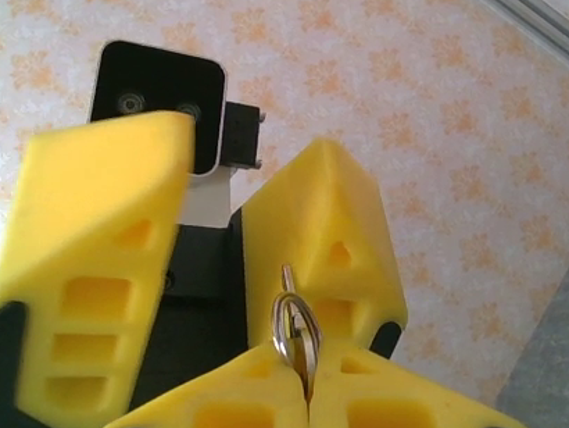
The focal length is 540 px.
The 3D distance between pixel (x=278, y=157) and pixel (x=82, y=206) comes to 64 cm.
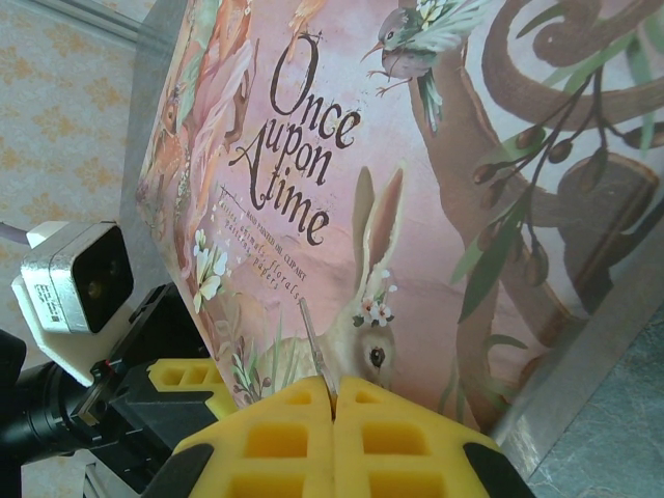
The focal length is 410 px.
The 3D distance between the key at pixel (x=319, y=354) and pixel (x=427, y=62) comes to 8 cm.
